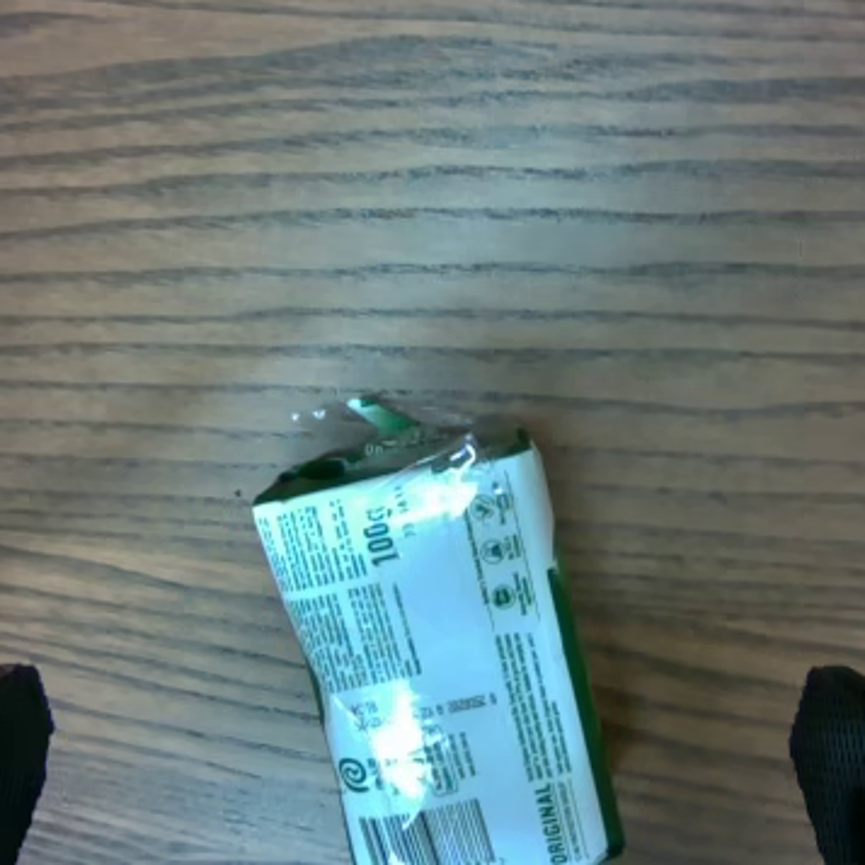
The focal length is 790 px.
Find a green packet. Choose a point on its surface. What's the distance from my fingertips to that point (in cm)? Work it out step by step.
Where the fingertips would meet: at (408, 714), depth ≈ 9.5 cm
Green packet: at (403, 524), depth ≈ 14.8 cm
Ahead = object depth - fingertip depth = 14.8 - 9.5 = 5.3 cm
Right of the fingertips ≈ -0.1 cm
Down from the fingertips ≈ -1.6 cm
Straight-line distance = √(ahead² + right² + down²) = √(5.3² + (-0.1)² + (-1.6)²) = 5.5 cm
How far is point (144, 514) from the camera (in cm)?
18.5
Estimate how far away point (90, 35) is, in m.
0.174
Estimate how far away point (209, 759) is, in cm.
19.0
